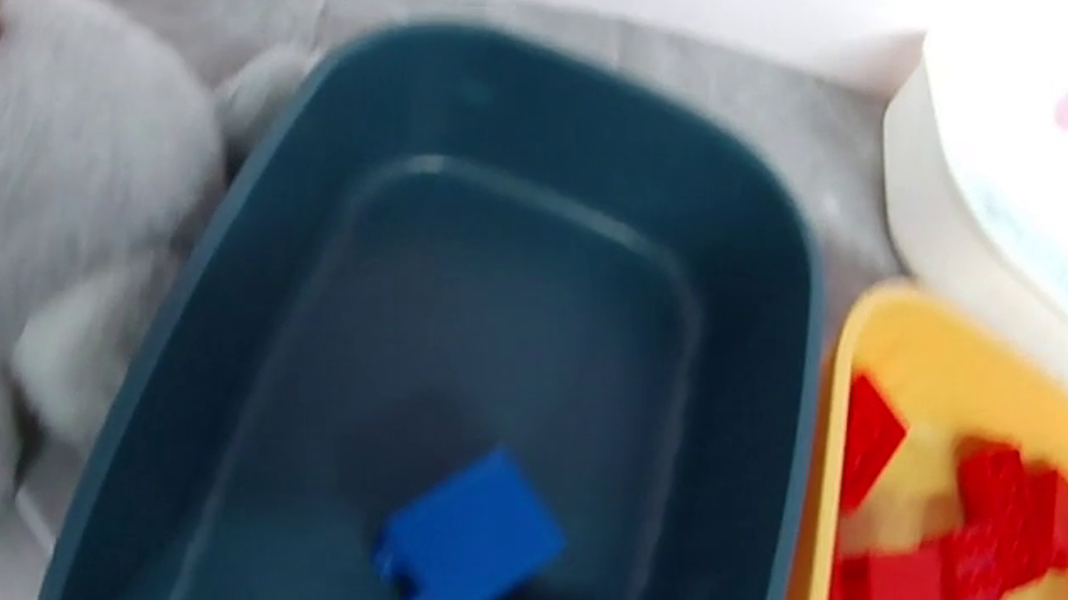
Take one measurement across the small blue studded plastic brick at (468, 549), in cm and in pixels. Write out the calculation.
True span: about 3.3 cm
Edge pixels: (428, 492), (501, 597)
Span in the image = sqrt((501 - 428)^2 + (597 - 492)^2) = 128 px
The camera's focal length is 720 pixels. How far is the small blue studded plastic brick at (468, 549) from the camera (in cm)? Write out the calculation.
Distance = focal length * true span / span in the image = 720 * 3.3 / 128 = 18.6 cm
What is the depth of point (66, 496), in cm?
19.6
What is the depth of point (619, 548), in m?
0.220
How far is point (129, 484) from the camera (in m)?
0.152
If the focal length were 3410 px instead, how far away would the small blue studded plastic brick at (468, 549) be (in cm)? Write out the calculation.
Distance = focal length * true span / span in the image = 3410 * 3.3 / 128 = 87.9 cm
